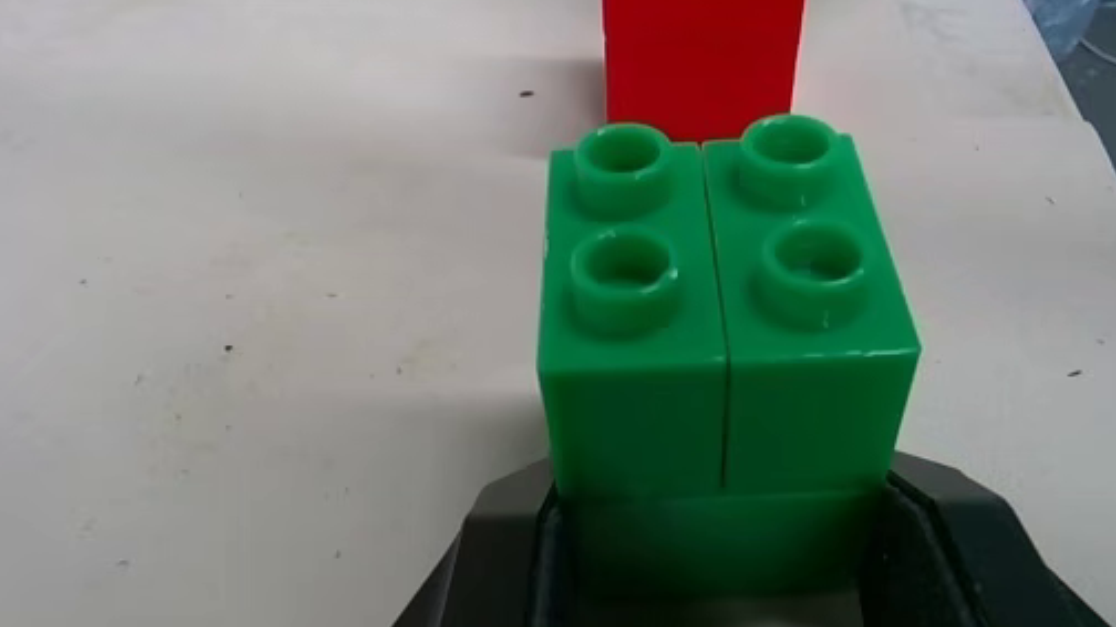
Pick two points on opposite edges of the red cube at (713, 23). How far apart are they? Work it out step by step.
Actual size ≈ 3.0 cm
Edge pixels: (603, 23), (802, 23)
Size in the image = 802 − 603 = 199 px
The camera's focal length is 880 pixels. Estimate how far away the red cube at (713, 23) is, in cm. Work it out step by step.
Distance = focal length × actual size ÷ size in the image = 880 × 3.0 ÷ 199 = 13.3 cm
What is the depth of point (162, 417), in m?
0.11
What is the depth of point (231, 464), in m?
0.11
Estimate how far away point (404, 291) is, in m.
0.13
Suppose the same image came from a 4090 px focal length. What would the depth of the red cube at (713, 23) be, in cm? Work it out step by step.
Distance = focal length × actual size ÷ size in the image = 4090 × 3.0 ÷ 199 = 61.7 cm
